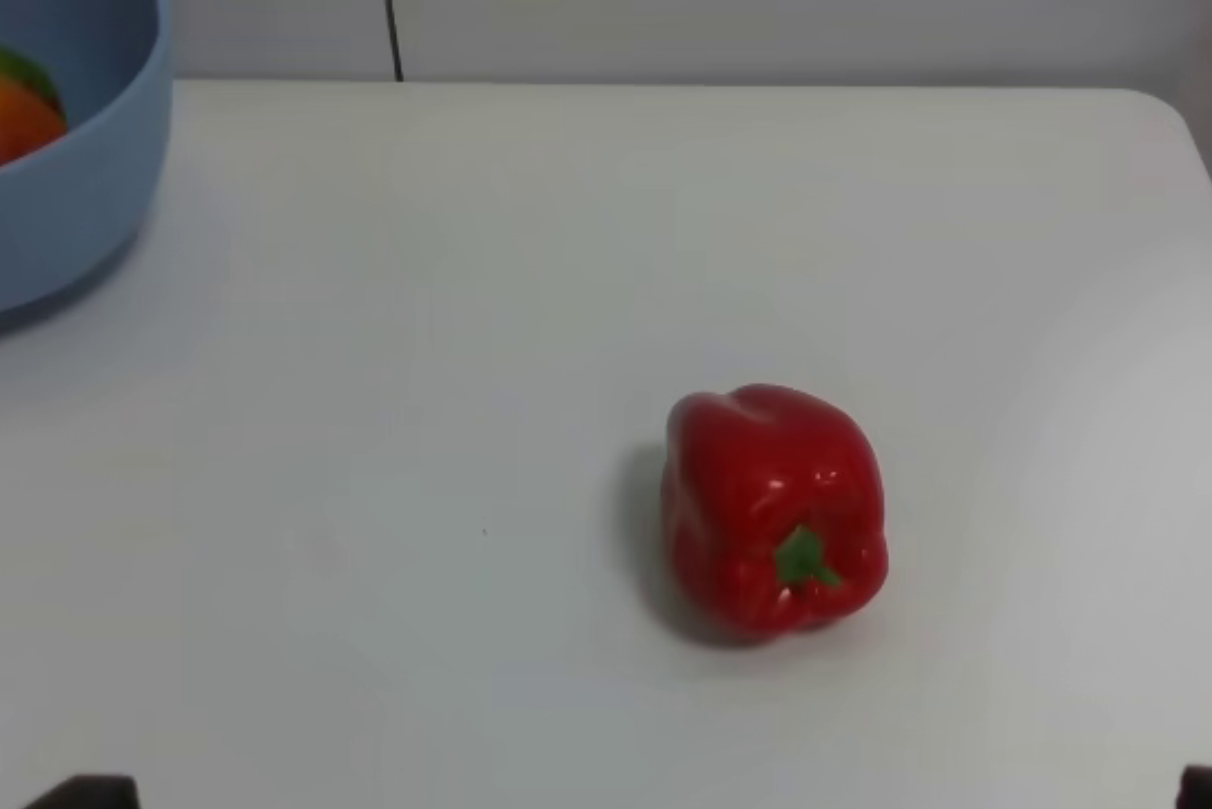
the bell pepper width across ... 0.074 meters
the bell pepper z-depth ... 0.425 meters
